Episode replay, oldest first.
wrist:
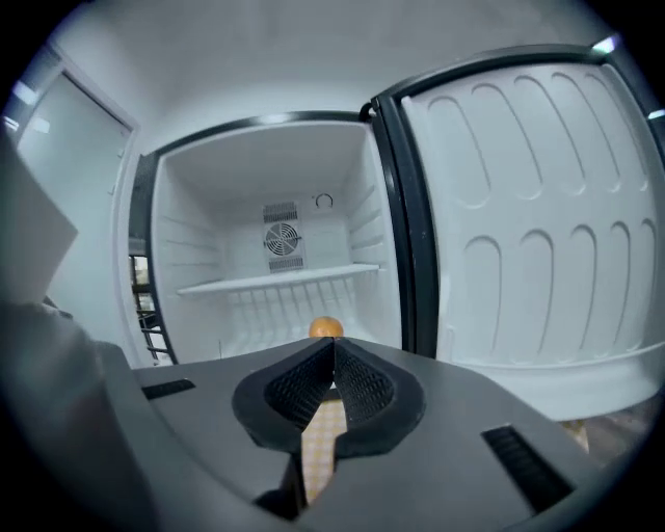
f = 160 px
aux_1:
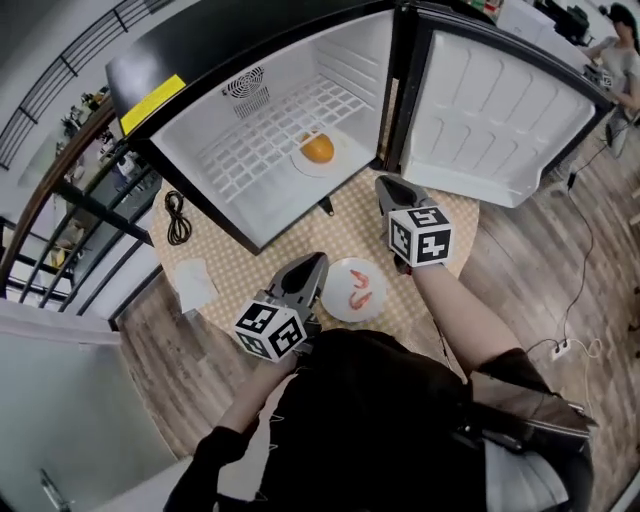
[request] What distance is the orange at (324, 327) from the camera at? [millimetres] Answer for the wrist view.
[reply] 277 mm
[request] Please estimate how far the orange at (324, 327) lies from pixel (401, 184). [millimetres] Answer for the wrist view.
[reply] 260 mm
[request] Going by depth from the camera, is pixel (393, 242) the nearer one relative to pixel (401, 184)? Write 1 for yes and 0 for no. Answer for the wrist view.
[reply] 0
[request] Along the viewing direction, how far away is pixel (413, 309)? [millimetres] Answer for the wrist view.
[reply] 189 mm
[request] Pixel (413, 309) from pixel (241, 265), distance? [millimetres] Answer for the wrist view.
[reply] 404 mm
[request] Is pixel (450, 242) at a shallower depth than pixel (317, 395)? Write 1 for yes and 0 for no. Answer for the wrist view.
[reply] 0
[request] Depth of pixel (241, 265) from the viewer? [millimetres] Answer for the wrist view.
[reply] 384 mm
